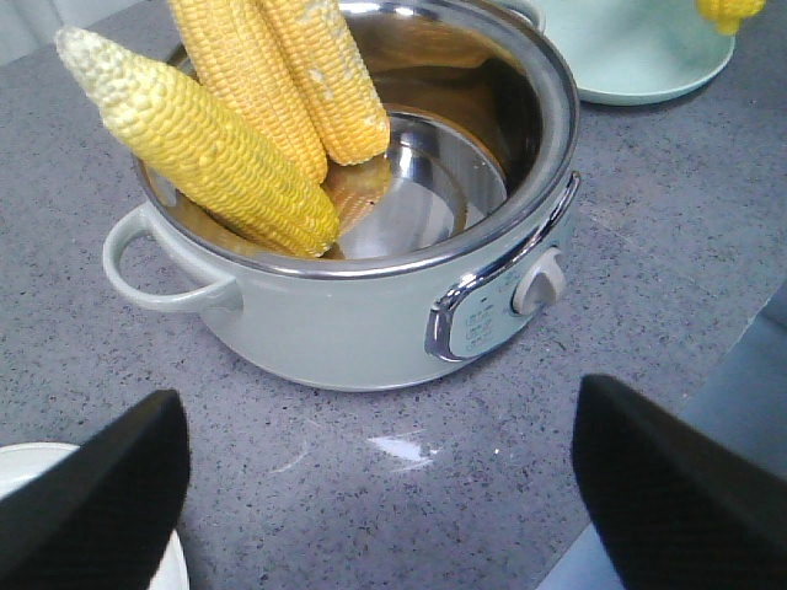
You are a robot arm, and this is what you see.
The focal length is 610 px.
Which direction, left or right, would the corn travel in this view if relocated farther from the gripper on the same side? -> Left.
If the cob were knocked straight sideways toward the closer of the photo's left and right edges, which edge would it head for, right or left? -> Left.
